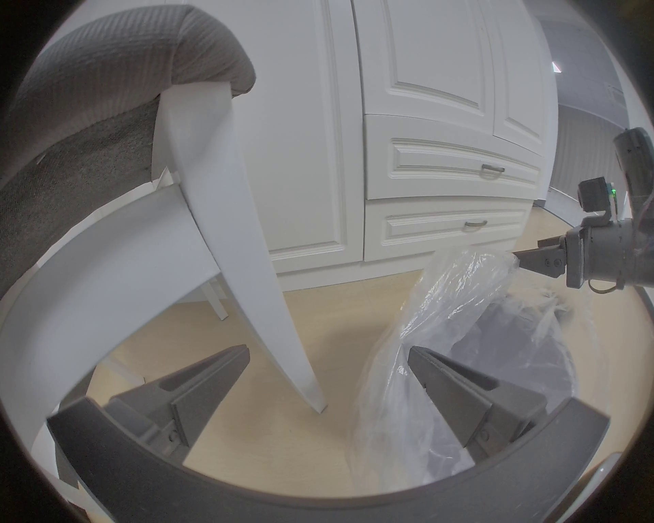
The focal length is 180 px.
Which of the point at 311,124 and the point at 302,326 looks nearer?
the point at 311,124

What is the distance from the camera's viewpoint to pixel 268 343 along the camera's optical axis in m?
0.102

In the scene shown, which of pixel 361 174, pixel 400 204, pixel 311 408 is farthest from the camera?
pixel 400 204

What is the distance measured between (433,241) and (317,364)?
47.1cm

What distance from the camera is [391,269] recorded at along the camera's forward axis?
1.788ft

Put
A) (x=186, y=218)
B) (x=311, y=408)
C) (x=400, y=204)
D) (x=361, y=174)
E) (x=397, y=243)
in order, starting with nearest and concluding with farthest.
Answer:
(x=186, y=218)
(x=311, y=408)
(x=361, y=174)
(x=400, y=204)
(x=397, y=243)

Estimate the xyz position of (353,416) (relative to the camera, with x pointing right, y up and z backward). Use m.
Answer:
(0.049, -0.286, -0.258)

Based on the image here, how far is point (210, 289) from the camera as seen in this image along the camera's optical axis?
16.35 inches

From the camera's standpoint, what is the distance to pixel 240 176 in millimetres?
61

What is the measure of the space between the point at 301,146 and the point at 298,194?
0.102 meters

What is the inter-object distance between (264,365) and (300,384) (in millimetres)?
252

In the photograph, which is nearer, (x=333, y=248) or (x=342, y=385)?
(x=342, y=385)

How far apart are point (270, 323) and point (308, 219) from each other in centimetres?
33.7

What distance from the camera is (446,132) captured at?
29.9 cm

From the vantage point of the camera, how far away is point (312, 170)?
34.0 centimetres

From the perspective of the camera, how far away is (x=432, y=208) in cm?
42.5

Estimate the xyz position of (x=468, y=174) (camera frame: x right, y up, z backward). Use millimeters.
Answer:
(381, 234, -363)

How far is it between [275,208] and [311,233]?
0.341ft

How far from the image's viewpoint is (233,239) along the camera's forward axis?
67mm

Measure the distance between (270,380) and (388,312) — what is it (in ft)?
1.087

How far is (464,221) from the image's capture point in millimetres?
460

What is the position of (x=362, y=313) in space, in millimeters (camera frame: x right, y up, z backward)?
(95, -137, -455)
